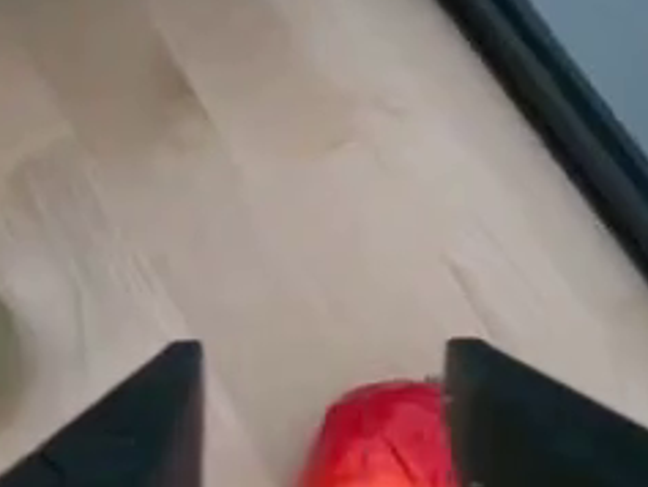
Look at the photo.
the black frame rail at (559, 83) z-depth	34.8 centimetres
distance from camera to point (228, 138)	33.1 centimetres
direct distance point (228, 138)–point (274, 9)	6.3 centimetres
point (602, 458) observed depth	7.5 centimetres
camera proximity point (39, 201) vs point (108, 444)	point (108, 444)
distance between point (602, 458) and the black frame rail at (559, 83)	29.2 centimetres
